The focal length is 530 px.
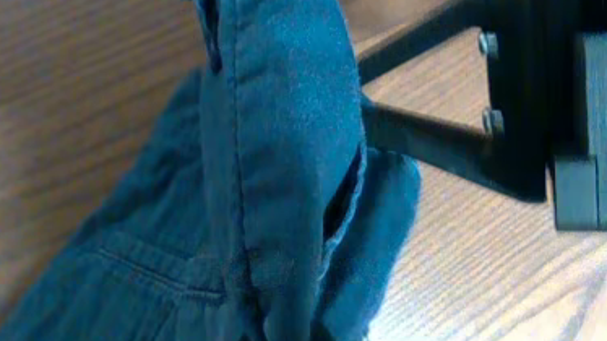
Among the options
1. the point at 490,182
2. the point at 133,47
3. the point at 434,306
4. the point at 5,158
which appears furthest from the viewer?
the point at 434,306

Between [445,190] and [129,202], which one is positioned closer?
[129,202]

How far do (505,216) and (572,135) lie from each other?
8.24 inches

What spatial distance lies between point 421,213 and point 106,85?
0.634 ft

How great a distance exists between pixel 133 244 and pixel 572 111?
204 millimetres

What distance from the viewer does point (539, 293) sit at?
1.094ft

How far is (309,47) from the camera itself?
0.410ft

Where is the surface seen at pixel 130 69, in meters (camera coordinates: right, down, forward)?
(-0.094, -0.055, 0.281)

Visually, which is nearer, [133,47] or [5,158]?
[5,158]

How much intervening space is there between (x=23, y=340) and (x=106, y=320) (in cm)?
4.0

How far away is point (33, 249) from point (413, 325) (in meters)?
0.210

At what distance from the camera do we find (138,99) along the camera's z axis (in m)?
0.281

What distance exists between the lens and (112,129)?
275 mm

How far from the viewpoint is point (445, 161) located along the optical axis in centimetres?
16.7

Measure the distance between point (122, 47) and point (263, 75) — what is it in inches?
7.48

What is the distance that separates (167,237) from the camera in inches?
10.18

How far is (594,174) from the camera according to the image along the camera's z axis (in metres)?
0.121

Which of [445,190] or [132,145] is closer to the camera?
[132,145]

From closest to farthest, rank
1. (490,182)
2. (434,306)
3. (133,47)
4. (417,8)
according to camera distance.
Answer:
(490,182) < (133,47) < (434,306) < (417,8)

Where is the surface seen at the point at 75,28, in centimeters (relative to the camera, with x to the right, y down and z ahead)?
(-12.2, -7.6, 27.6)

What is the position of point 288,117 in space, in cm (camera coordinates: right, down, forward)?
(-0.4, -1.2, 11.5)

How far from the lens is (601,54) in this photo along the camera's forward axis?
11.3 cm

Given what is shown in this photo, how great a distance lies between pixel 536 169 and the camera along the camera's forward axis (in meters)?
0.146
